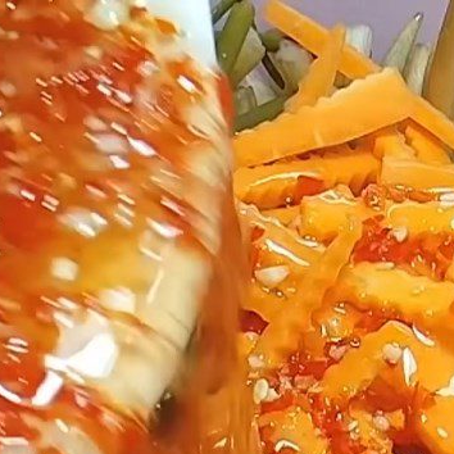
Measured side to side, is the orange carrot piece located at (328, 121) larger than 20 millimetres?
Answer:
no
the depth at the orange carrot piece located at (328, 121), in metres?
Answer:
I'd estimate 0.457 metres.
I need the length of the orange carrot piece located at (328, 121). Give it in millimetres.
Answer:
Probably 39 millimetres.
